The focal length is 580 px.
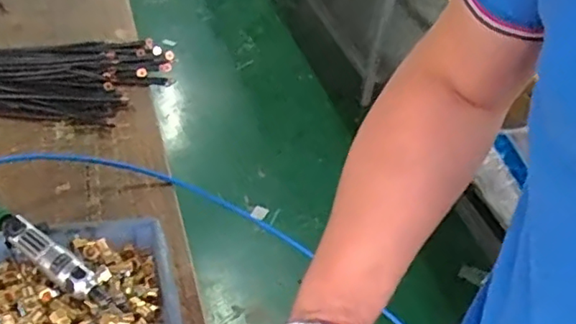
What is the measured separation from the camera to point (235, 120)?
8.682 ft

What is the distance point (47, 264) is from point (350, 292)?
378 millimetres

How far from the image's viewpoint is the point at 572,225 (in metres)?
0.282

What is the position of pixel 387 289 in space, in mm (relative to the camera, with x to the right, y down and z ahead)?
(75, 100, 459)

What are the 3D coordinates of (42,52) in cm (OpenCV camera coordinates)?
(-53.4, -24.1, 122.4)

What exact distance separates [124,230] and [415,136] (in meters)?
0.427

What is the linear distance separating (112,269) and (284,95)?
2198 mm

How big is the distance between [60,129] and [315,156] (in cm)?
151.3

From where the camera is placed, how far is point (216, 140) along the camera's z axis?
2.466 m

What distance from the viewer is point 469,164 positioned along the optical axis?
0.479 meters

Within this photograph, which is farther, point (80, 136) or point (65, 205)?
point (80, 136)

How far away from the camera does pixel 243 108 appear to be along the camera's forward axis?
9.021ft

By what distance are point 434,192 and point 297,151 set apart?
200.3 cm

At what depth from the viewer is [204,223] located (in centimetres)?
204.0

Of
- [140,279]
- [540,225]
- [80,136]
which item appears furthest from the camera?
[80,136]

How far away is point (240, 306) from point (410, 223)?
1.349 metres

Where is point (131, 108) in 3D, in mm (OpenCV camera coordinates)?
(-311, -107, 1127)

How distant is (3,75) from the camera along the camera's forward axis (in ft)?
3.686

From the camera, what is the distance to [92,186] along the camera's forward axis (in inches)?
36.21

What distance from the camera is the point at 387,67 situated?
2.760 m

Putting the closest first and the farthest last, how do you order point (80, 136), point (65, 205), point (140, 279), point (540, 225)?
point (540, 225) < point (140, 279) < point (65, 205) < point (80, 136)

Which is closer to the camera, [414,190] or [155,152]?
[414,190]
